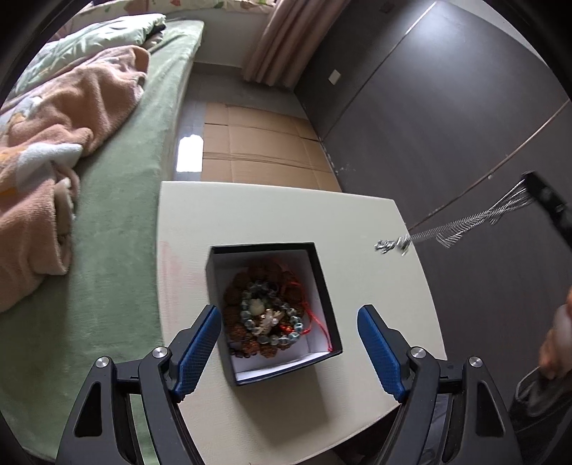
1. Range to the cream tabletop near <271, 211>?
~29.3 centimeters
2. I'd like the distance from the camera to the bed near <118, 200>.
~20.6 centimeters
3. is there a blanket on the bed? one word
Yes
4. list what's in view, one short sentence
A bed with a blanket, a cream tabletop, an open box of beads, flattened cardboard, dark panels, a curtain, a silvery chain-like item, part of a hand and two gripper fingers.
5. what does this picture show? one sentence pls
A wide-angle view past two blue-padded gripper fingers of an open box of beaded jewelry on a cream table beside a bed, with a silvery chain-like item held out from the right.
